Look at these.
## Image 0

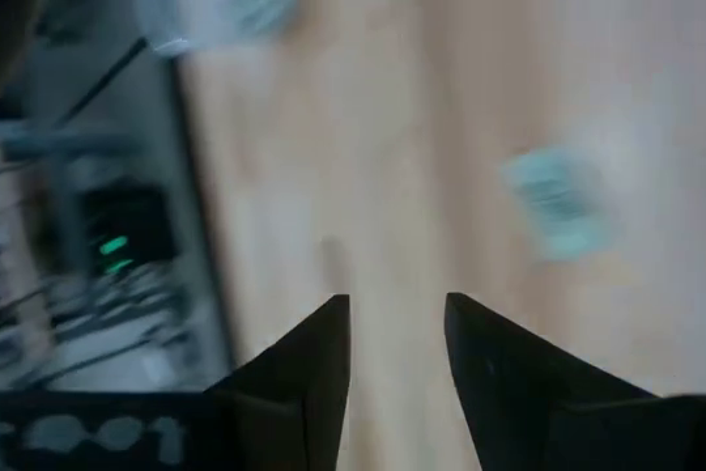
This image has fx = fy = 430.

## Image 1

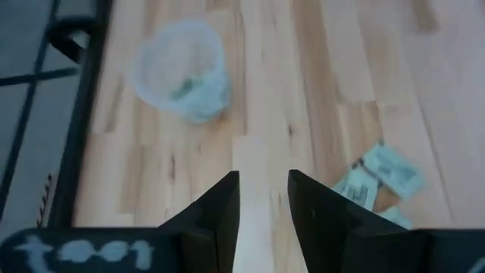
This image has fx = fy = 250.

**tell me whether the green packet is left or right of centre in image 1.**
Right.

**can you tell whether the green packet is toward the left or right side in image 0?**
Right.

